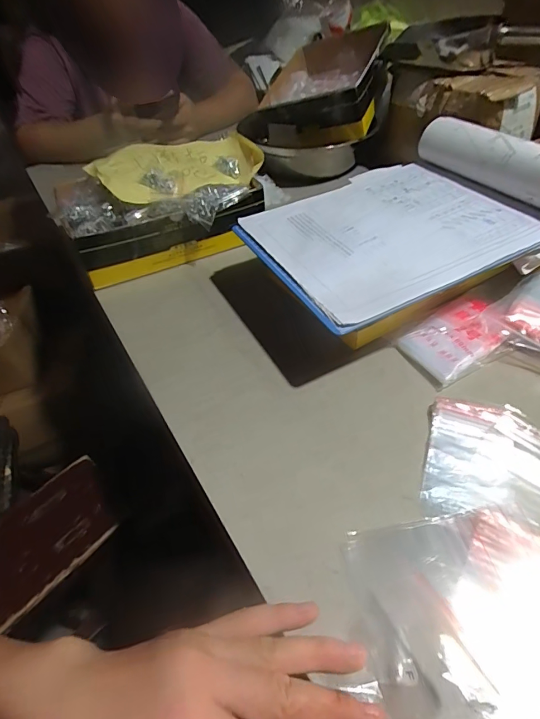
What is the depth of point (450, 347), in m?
0.394
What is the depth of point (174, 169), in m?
0.531
